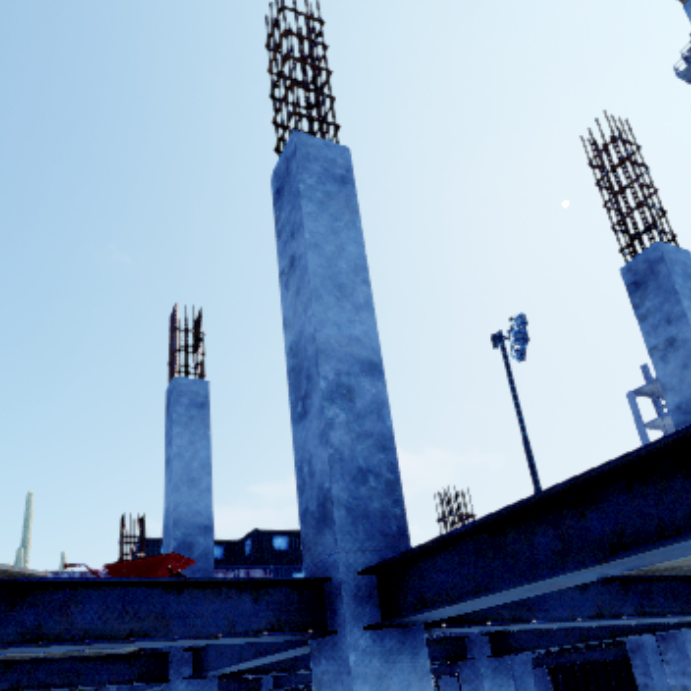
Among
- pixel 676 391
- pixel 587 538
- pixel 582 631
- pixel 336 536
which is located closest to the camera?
pixel 587 538

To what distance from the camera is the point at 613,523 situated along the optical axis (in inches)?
105

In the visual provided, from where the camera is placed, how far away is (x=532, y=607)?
5.03 meters

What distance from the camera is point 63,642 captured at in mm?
3249

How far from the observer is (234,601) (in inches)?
155

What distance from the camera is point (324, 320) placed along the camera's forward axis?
17.0ft

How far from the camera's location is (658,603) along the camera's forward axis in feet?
18.7

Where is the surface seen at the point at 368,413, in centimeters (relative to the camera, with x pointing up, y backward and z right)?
(-55, -491, 16)

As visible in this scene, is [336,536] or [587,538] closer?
[587,538]

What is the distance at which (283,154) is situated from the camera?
639cm

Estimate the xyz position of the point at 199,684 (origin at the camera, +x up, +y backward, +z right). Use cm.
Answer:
(-450, -772, -195)

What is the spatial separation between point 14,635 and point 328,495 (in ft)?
7.12

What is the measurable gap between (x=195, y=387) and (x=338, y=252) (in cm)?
514

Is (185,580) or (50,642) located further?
(185,580)

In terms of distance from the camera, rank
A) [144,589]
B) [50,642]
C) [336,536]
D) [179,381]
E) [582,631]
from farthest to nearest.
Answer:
[179,381], [582,631], [336,536], [144,589], [50,642]

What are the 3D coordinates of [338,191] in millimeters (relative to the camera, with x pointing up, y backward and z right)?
(1390, -6081, -92)

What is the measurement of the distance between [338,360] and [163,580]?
7.14 ft

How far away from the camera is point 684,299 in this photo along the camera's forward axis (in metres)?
8.02

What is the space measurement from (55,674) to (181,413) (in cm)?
402

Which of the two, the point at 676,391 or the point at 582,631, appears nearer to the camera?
the point at 676,391

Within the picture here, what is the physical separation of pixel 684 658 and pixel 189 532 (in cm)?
1002

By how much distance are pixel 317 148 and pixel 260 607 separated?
13.9ft

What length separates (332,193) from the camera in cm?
603
